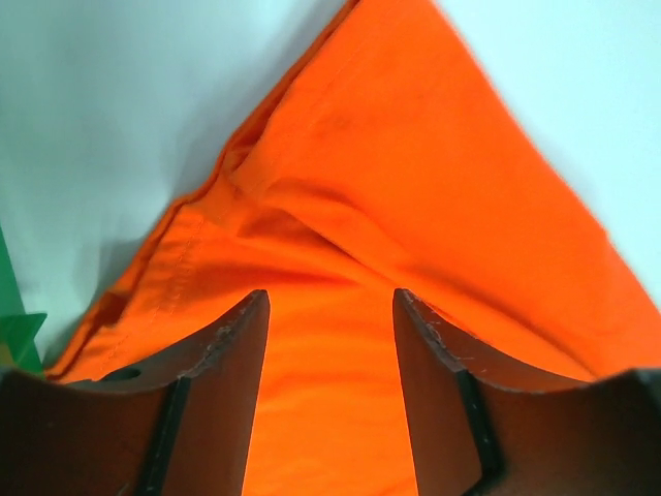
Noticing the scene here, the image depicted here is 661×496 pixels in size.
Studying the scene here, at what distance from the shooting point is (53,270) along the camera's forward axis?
0.174 m

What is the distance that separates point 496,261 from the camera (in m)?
0.238

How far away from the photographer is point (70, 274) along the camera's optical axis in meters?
0.176

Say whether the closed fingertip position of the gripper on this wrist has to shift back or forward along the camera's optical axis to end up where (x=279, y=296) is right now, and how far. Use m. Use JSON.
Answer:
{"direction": "forward", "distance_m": 0.056}

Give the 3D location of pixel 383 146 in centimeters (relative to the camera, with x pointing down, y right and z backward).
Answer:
(-4.9, 2.4, -19.0)

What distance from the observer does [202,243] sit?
184mm

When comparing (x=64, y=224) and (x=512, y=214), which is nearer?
(x=64, y=224)

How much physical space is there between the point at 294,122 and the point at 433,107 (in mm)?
68

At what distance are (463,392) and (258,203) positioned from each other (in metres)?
0.135

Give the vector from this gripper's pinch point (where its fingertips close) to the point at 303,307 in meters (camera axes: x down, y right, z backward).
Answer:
(0.013, -0.015, -0.063)

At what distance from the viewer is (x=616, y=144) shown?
0.243 metres

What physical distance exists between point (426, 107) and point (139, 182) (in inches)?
5.29

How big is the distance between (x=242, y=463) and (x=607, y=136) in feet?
0.863

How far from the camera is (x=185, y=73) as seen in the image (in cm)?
16.1

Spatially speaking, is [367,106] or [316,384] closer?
[367,106]

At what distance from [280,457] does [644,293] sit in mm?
283

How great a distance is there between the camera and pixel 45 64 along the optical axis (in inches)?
5.76

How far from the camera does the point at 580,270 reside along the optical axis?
0.259m

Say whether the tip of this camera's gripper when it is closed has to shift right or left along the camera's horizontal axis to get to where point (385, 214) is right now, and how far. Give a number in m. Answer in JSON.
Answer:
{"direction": "right", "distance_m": 0.028}

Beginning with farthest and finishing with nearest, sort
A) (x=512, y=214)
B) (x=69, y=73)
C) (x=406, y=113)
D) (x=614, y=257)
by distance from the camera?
(x=614, y=257)
(x=512, y=214)
(x=406, y=113)
(x=69, y=73)

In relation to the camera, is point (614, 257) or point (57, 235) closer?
point (57, 235)

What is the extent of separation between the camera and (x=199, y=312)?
0.194 meters

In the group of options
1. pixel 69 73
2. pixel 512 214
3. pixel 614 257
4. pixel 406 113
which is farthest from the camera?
pixel 614 257

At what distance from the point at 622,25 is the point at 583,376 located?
0.242 m

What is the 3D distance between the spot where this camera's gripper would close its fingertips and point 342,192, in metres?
0.064

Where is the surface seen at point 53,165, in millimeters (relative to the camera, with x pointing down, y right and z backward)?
(-34, -113, -159)

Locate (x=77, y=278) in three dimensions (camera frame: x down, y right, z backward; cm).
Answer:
(1.3, -11.5, -17.8)
